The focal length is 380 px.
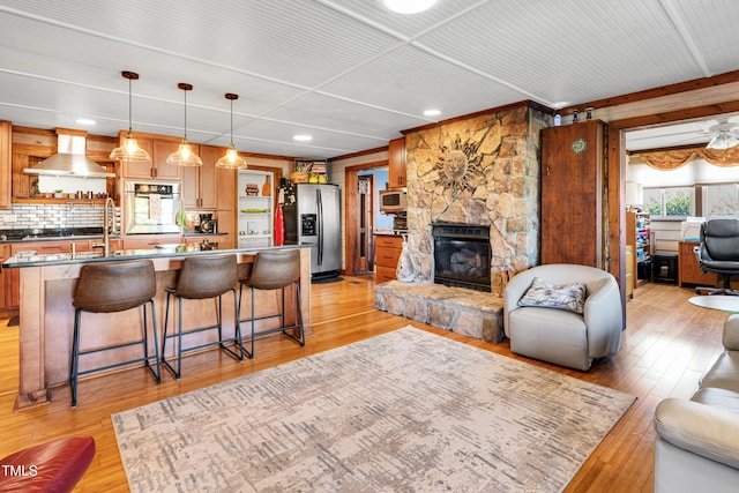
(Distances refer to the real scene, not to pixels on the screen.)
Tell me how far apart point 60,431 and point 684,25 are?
15.2 feet

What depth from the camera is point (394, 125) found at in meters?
5.05

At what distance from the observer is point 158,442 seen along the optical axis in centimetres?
209

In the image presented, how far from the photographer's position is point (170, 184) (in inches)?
229

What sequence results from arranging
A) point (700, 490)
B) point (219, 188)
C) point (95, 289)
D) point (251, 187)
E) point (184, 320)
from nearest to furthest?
point (700, 490) < point (95, 289) < point (184, 320) < point (219, 188) < point (251, 187)

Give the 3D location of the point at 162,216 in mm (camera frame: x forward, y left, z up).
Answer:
(5738, 3171, 459)

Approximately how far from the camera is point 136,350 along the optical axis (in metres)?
3.18

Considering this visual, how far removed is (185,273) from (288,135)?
323 cm

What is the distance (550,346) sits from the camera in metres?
3.14

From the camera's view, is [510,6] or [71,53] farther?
[71,53]

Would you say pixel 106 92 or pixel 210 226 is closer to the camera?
pixel 106 92

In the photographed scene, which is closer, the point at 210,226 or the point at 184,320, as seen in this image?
the point at 184,320

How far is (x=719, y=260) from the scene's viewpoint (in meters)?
5.43

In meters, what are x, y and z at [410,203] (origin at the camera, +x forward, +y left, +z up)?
(5.41, -0.59, 0.62)

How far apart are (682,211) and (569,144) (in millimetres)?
4862

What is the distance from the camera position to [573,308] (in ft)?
10.5

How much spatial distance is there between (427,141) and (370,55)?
7.86 ft

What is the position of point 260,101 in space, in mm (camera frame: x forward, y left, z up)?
(3932, 1144, 1525)

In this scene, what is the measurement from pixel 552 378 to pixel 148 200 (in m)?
5.71

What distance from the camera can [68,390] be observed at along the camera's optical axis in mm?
2762

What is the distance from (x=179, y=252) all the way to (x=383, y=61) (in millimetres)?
2322

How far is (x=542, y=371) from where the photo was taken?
9.94ft

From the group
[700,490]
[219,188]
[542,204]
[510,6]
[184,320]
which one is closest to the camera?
[700,490]
